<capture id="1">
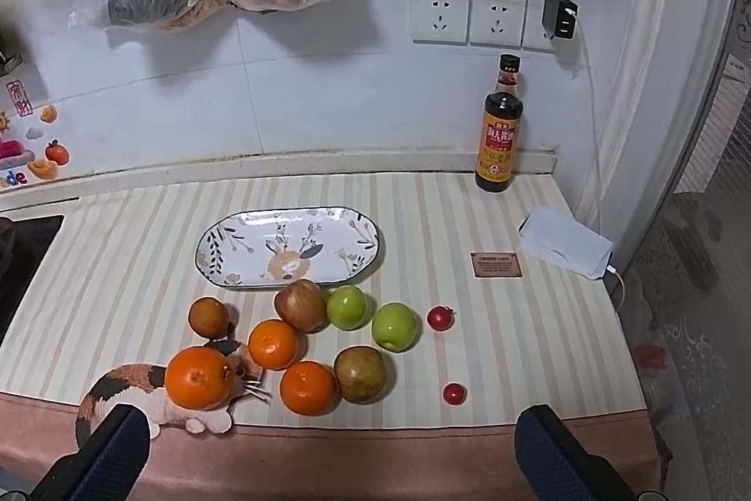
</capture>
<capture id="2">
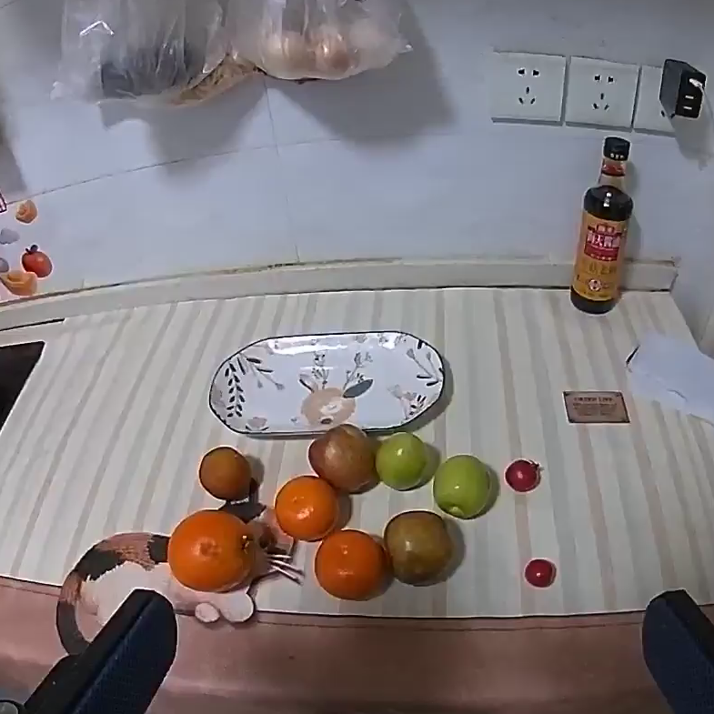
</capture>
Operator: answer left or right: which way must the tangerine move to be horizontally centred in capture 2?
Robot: Right.
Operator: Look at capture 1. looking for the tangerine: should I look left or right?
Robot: Left.
